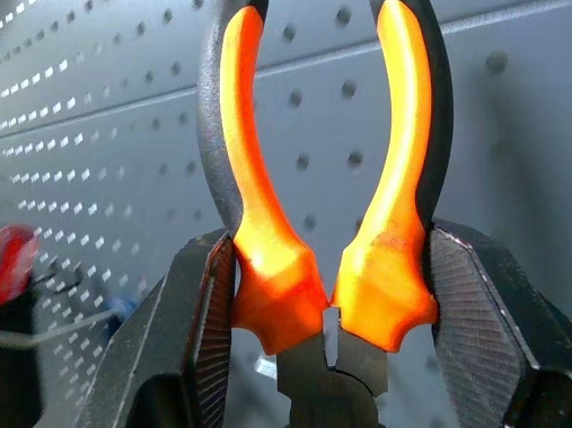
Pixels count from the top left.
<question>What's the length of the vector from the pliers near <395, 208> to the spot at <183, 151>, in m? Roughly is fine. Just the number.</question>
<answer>0.17</answer>
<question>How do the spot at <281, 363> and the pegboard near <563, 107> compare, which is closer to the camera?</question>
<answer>spot at <281, 363></answer>
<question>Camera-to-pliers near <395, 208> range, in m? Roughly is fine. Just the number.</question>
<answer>0.08</answer>
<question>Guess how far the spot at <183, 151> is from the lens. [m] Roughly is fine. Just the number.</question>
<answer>0.23</answer>
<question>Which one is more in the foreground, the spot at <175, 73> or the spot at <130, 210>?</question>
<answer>spot at <175, 73></answer>
